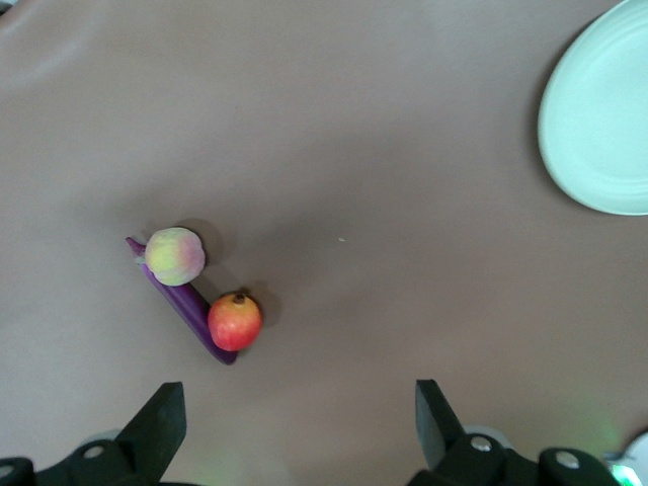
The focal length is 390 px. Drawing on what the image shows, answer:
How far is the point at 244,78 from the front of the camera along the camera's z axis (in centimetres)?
47.0

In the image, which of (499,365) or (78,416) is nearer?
(499,365)

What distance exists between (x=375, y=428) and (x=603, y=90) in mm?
571

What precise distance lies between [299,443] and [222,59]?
0.629m

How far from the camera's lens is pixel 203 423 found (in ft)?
2.364

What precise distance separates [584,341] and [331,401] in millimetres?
384

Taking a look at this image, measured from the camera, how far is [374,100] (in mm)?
455

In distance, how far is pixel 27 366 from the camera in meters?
0.734

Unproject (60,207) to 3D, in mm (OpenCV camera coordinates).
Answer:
(-401, -57, 586)

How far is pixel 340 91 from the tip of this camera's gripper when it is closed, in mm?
380

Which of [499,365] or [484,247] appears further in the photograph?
[499,365]

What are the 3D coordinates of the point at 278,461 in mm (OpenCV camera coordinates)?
(-88, 404, 725)

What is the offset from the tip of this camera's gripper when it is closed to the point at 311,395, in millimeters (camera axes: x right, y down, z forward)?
(-14, 190, 485)

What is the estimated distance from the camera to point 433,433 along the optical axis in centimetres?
12.2

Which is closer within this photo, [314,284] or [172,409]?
[172,409]

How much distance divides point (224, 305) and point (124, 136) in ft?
0.876

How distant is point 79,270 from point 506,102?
2.170ft

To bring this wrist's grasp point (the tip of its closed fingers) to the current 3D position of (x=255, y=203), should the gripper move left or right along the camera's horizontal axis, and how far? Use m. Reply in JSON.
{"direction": "left", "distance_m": 0.085}

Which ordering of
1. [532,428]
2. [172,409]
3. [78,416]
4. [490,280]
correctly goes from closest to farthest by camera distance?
1. [172,409]
2. [490,280]
3. [532,428]
4. [78,416]

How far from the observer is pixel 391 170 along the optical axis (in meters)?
0.484

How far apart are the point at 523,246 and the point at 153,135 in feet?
1.648

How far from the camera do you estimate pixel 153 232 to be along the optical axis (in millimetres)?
577

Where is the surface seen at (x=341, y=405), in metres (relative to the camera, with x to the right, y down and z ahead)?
(0.025, 0.266, 0.646)

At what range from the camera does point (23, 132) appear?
0.547 meters

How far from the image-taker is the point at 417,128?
0.459 metres

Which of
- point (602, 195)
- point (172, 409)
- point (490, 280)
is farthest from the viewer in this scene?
point (490, 280)

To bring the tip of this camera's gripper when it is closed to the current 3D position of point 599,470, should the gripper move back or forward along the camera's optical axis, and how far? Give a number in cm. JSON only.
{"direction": "back", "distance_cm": 7.1}
